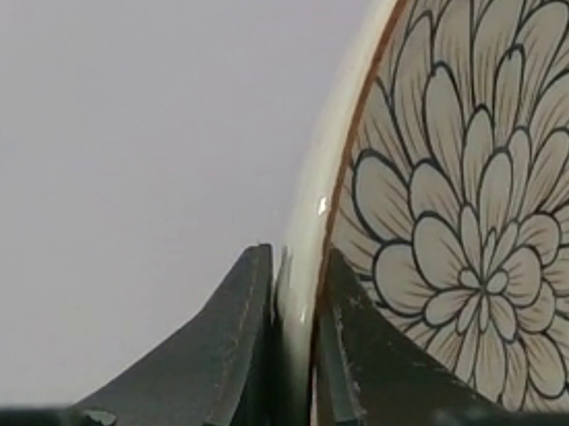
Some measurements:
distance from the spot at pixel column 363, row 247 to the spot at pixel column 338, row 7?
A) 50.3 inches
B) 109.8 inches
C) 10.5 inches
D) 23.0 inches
C) 10.5 inches
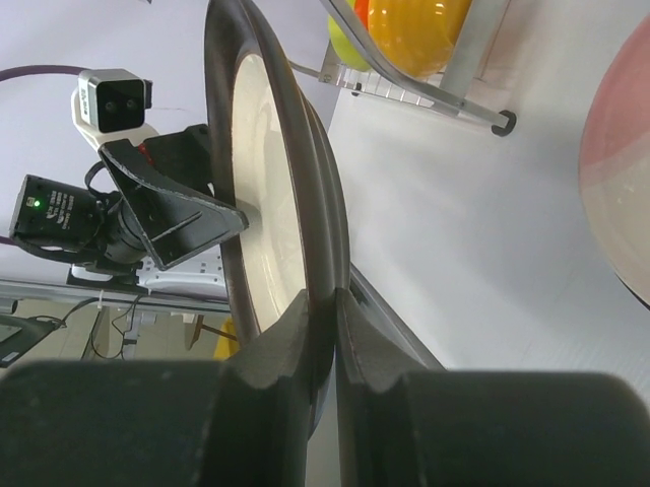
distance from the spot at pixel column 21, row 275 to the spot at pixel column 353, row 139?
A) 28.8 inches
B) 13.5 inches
A) 28.8 inches
